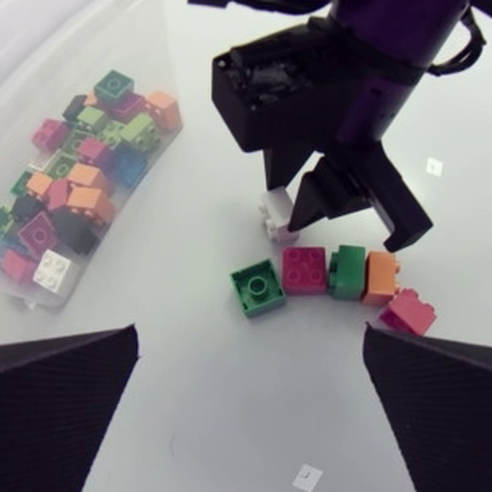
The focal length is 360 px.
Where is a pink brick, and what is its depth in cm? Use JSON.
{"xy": [305, 276], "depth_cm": 25.6}
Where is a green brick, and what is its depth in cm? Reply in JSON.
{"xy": [255, 279], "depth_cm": 25.9}
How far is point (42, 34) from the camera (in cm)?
51.3
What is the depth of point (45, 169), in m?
0.210
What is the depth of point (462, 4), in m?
0.110
